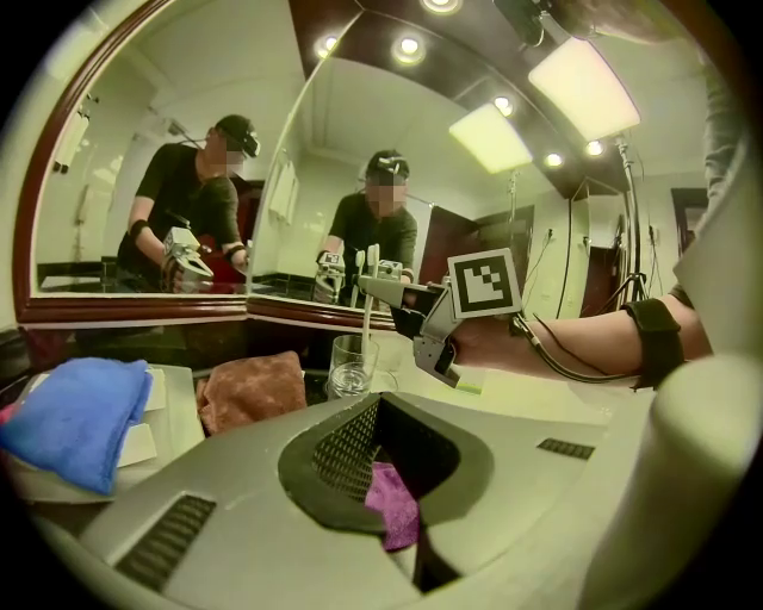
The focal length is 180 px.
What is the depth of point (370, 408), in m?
0.084
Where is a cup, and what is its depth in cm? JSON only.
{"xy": [351, 372], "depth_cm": 26.0}
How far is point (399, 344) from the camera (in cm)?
36.7
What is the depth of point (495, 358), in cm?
18.3
